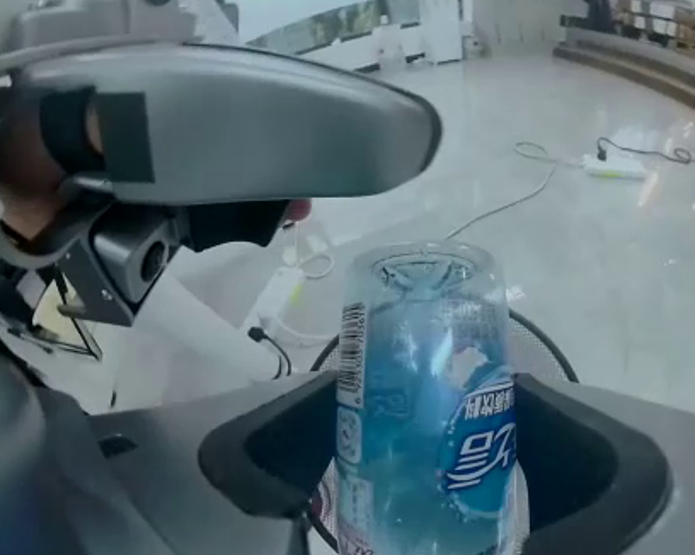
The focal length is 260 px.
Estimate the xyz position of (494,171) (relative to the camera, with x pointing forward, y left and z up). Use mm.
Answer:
(665, -443, 332)

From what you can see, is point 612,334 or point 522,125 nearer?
point 612,334

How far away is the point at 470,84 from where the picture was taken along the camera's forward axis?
1278mm

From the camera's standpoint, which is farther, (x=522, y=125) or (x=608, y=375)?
(x=522, y=125)

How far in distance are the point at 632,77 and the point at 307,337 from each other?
2.683 meters

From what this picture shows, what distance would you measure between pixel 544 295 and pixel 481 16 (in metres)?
2.944

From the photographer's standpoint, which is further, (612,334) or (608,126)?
(608,126)

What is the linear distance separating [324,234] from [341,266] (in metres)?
0.151

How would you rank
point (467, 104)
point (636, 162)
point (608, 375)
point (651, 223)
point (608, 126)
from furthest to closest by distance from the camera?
point (467, 104), point (608, 126), point (636, 162), point (651, 223), point (608, 375)

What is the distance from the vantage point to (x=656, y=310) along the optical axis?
0.266m

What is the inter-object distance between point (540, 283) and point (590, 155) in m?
0.560

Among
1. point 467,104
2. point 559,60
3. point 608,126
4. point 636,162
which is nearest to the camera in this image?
point 636,162

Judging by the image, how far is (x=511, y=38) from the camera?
1.546m

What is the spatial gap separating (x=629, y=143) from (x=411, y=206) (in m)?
0.921

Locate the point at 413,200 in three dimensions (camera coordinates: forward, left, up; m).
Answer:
(0.709, -0.184, 0.225)

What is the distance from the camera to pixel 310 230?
78.3cm

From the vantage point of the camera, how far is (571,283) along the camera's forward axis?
0.383m

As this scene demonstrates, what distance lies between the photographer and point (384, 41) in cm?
186.6

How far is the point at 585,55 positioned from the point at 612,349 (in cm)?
274.2

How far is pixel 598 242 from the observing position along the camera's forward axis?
39.6 cm

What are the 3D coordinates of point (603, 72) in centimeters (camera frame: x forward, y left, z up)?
(100.1, -192.7, 166.3)

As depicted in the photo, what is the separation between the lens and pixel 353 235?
0.702m

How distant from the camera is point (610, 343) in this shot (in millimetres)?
293
